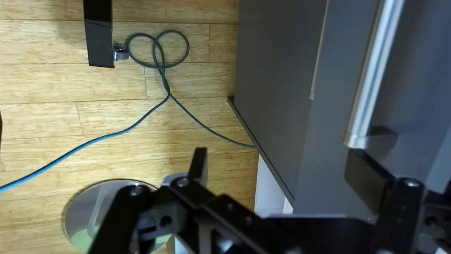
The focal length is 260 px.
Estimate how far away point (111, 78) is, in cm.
92.0
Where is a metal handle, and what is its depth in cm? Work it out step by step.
Pixel: (384, 26)
Opposite edges: (362, 70), (382, 75)
Apparent size = sqrt((382 - 362)^2 + (75 - 70)^2) = 21 px
Actual size: about 1.4 cm
Distance from the camera = focal length * actual size / apparent size = 260 * 1.4 / 21 = 17.3 cm
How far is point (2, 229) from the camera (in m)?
1.08
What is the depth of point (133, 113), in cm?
99.2
